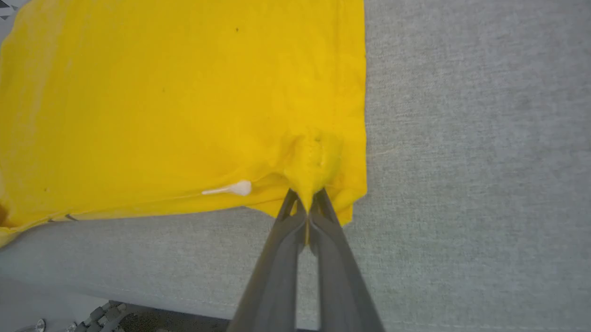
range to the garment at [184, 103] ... 163 mm
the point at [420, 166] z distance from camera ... 115 mm
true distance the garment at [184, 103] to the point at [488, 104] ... 180 mm
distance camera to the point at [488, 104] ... 108 mm
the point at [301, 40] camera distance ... 139 mm
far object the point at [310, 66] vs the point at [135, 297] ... The point at [135, 297]
